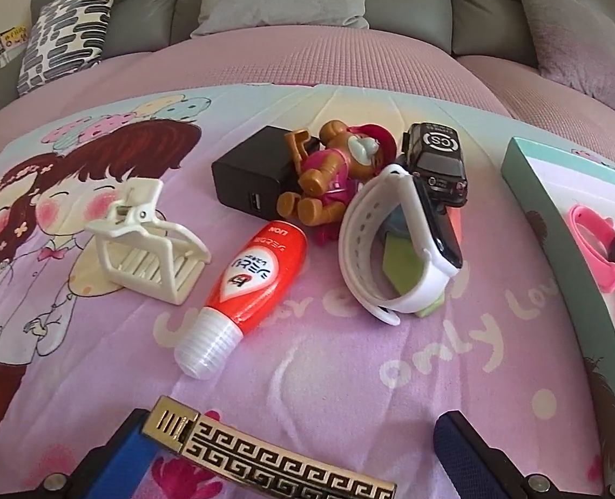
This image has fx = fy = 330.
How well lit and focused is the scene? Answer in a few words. Brightly lit, mostly sharp
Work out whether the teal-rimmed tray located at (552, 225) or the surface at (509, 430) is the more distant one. the teal-rimmed tray located at (552, 225)
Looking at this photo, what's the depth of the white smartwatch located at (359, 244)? around 0.150 m
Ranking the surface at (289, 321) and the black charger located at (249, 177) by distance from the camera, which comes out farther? the black charger located at (249, 177)
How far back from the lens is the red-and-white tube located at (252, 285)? around 0.124 m
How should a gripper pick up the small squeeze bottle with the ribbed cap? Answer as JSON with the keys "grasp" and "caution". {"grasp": "close the jaws across the narrow sides of the bottle's body", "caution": "grip gently so the contents are not squeezed out"}
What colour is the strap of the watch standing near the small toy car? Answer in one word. White
